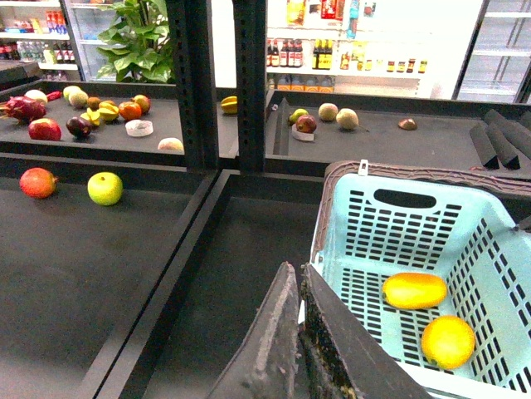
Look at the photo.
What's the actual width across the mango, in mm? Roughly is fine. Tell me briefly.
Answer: It measures about 61 mm.
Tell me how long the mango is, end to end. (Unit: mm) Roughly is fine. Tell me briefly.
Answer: I'd put the mango at 106 mm.
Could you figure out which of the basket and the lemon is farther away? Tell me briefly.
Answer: The basket is farther.
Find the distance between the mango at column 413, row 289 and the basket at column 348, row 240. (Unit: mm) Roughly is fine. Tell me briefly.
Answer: I get 151 mm.
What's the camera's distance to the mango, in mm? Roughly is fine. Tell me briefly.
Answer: Roughly 555 mm from the viewpoint.
